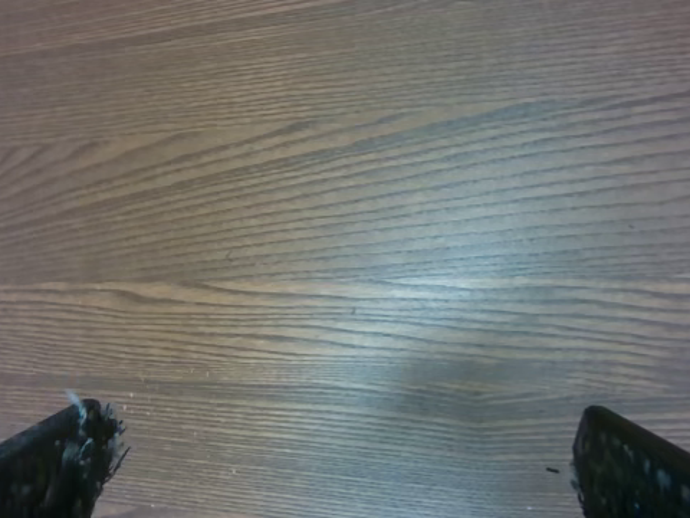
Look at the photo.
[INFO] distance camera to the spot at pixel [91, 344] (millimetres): 366
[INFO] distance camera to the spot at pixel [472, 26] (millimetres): 329
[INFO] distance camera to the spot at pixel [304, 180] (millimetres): 343
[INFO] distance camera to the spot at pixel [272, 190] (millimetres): 348
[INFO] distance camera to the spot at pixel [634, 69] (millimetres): 300
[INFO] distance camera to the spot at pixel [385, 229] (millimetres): 324
